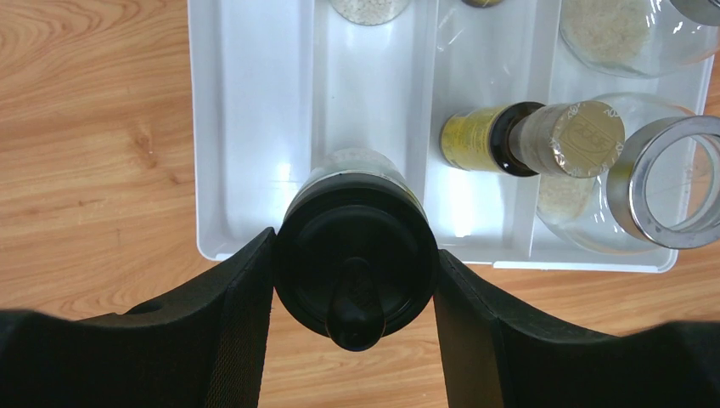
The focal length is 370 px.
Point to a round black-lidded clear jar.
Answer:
(357, 230)

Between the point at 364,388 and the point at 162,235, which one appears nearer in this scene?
the point at 162,235

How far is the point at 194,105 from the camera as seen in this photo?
235 millimetres

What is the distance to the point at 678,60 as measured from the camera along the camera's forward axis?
0.742 feet

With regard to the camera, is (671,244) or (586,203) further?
(586,203)

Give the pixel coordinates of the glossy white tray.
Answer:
(247, 127)

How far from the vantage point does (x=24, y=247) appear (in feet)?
0.946

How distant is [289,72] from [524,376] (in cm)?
25.9

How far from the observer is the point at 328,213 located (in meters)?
0.126

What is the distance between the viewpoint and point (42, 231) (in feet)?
0.941

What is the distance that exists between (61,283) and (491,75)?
37.8cm

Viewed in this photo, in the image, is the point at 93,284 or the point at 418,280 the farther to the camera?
the point at 93,284

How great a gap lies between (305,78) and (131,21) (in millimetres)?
131

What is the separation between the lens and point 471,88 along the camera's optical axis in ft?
0.900

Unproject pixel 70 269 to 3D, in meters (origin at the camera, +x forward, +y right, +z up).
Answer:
(0.293, -0.239, -0.050)

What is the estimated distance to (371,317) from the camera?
0.328 ft

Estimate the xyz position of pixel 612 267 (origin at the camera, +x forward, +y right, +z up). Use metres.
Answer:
(0.263, 0.179, -0.043)

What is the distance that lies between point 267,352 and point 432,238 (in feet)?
0.217

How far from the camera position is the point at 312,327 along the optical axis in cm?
13.3
